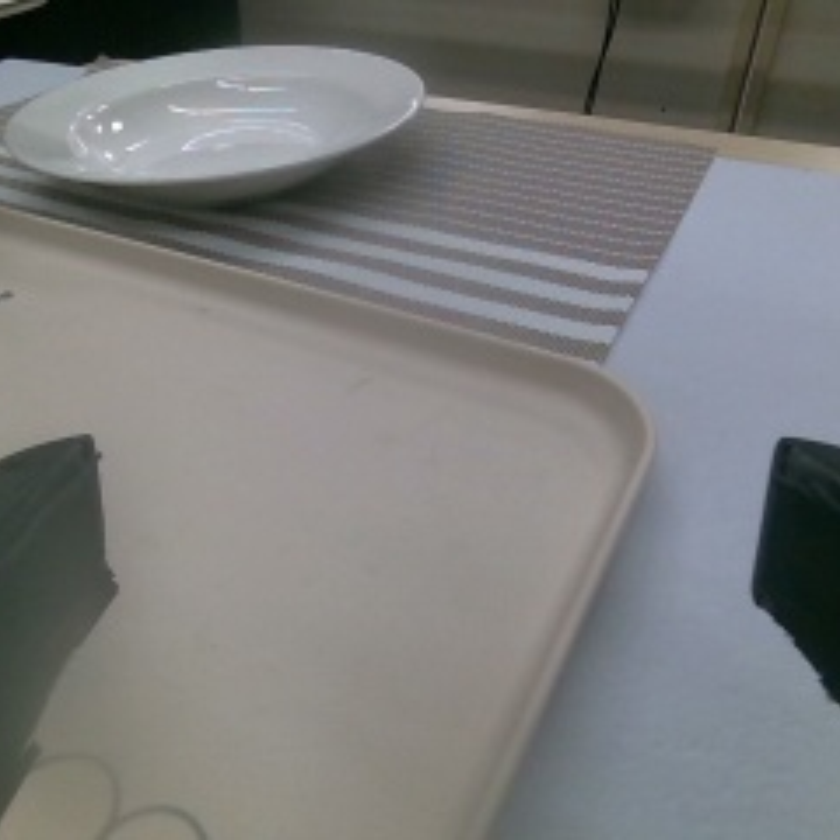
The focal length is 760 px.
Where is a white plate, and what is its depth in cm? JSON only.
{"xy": [197, 127], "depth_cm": 43.7}
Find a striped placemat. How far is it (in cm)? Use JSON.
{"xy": [491, 225], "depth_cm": 33.4}
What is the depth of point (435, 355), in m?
0.25
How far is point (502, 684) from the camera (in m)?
0.16
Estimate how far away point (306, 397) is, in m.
0.24
